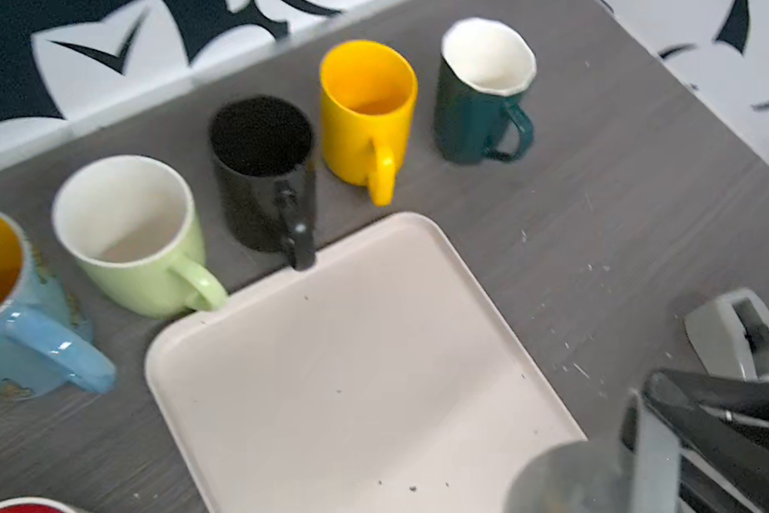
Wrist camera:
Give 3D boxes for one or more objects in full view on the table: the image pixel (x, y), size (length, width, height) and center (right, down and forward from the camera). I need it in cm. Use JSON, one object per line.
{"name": "black mug", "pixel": [262, 146], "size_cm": [12.6, 7.7, 9.6], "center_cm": [-9.8, -4.0, 47.9]}
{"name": "dark green mug", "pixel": [487, 68], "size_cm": [10.4, 9.0, 11.3], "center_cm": [9.5, -13.0, 54.3]}

